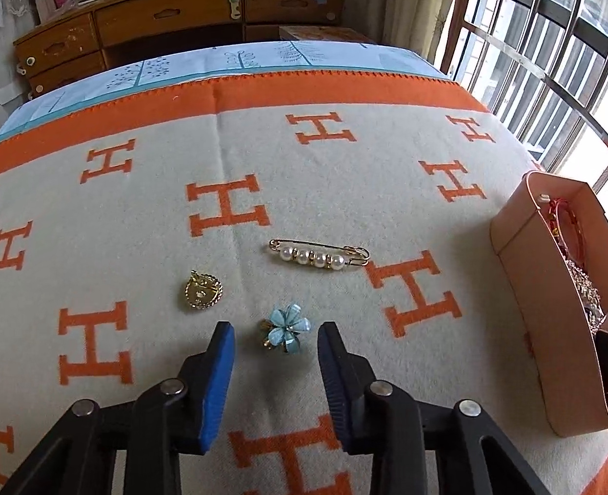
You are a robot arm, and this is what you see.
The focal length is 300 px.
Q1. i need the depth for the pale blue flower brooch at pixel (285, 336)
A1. About 12.3cm

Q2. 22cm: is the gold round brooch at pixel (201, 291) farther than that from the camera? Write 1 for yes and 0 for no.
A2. 0

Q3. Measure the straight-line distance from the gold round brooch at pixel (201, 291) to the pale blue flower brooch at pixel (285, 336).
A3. About 4.7cm

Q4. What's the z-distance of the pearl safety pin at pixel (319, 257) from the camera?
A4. About 15.4cm

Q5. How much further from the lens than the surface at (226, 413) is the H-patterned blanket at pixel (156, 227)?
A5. About 4.9cm

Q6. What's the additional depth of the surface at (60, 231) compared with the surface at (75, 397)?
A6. About 5.1cm

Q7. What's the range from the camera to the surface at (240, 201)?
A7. About 17.7cm

